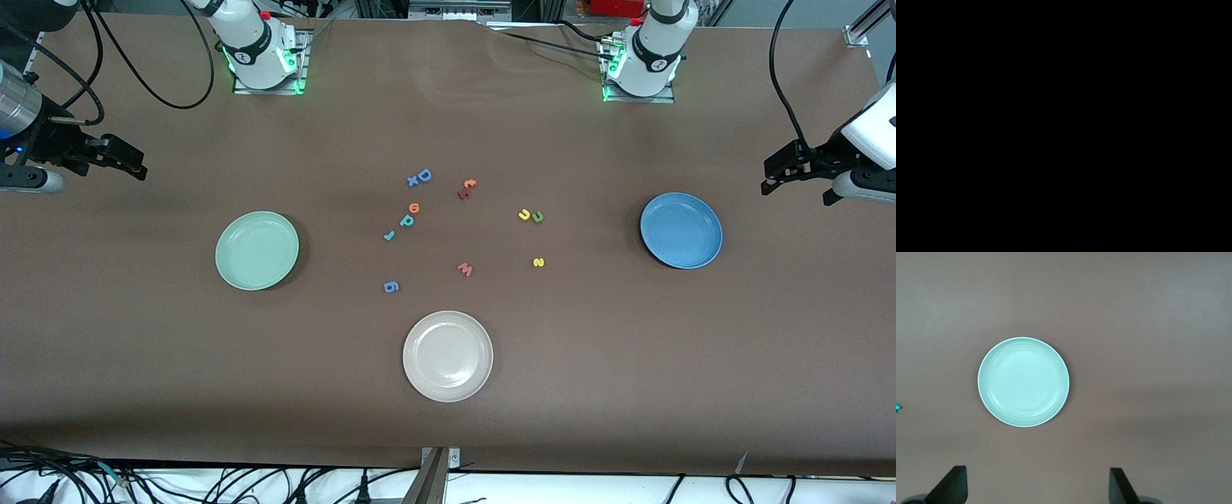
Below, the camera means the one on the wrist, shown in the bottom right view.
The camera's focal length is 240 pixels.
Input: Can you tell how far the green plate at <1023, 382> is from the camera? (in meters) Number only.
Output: 0.54
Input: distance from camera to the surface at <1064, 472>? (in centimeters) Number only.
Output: 59
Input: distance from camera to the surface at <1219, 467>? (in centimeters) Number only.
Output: 60
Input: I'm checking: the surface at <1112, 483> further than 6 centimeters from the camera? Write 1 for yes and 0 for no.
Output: 1
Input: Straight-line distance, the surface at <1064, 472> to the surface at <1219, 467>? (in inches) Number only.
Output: 15
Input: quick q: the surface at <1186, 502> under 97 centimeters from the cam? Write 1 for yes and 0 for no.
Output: 1
